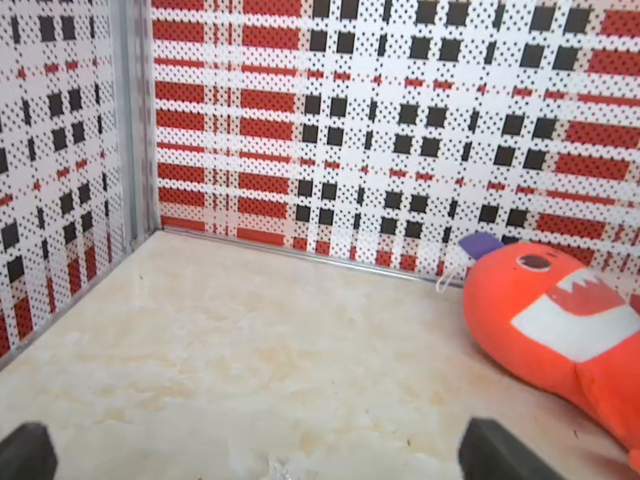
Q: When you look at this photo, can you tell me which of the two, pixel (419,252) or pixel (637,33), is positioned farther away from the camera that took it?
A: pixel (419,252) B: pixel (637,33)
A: A
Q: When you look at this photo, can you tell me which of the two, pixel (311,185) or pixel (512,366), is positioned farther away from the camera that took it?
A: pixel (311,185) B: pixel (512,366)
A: A
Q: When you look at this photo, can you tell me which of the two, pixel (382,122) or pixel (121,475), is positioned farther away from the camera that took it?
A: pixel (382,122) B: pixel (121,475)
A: A
